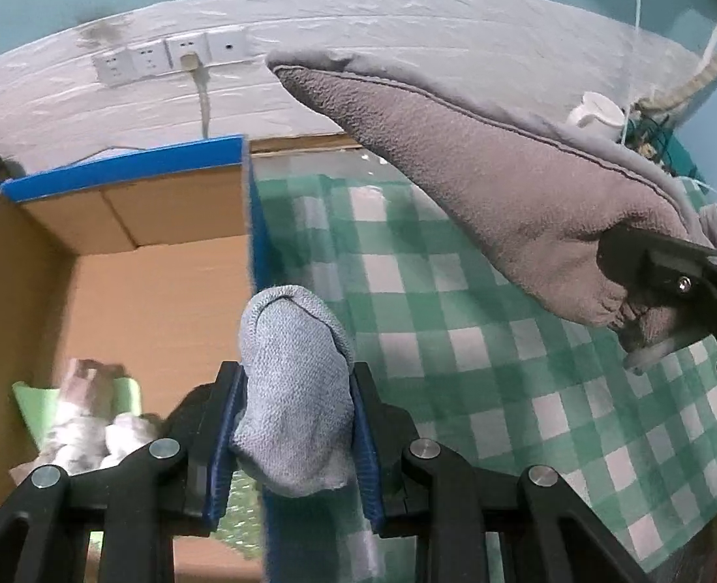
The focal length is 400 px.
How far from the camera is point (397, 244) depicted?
0.341 meters

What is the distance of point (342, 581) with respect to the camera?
21.1cm

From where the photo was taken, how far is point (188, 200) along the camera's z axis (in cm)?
28.9

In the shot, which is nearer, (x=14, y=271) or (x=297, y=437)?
(x=297, y=437)

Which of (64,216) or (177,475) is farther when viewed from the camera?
(64,216)

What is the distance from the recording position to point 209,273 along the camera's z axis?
0.322m

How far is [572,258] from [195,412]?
0.131m

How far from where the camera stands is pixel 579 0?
0.618 m

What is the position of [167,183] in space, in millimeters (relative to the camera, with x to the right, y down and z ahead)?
(-141, -81, 268)

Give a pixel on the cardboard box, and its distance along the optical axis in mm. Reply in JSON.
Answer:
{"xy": [137, 286], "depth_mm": 312}

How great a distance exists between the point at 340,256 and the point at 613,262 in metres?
0.228

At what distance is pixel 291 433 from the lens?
0.300 ft

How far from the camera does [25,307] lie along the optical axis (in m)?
0.258

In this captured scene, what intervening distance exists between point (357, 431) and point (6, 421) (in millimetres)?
302

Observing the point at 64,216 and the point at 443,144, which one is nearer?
the point at 443,144

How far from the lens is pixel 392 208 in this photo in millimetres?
353

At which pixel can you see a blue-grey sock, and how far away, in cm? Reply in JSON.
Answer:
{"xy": [293, 390], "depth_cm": 9.3}

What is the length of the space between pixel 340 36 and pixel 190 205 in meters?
0.598

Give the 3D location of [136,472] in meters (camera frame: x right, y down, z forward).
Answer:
(-0.042, 0.037, 0.065)
